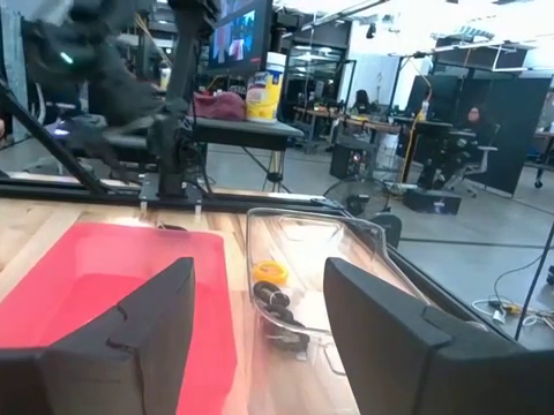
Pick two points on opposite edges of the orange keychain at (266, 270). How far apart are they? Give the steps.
Physical size ≈ 5.0 cm
Edges: (254, 268), (288, 275)
Size in the image = √((288 - 254)² + (275 - 268)²) = 35 px
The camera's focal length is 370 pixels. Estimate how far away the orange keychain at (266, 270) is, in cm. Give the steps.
Depth = focal length · physical size / size in the image = 370 · 5.0 / 35 = 52.9 cm
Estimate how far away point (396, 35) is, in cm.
499.8
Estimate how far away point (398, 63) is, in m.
4.95
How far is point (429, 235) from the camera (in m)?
3.39
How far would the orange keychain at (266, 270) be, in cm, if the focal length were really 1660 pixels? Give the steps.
Depth = focal length · physical size / size in the image = 1660 · 5.0 / 35 = 237.1 cm
